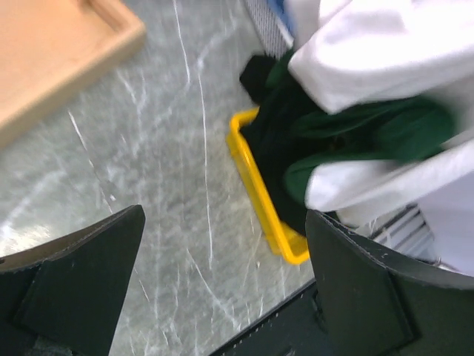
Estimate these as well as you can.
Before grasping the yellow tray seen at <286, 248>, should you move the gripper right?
Yes.
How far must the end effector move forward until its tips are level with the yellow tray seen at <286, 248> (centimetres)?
~11.4 cm.
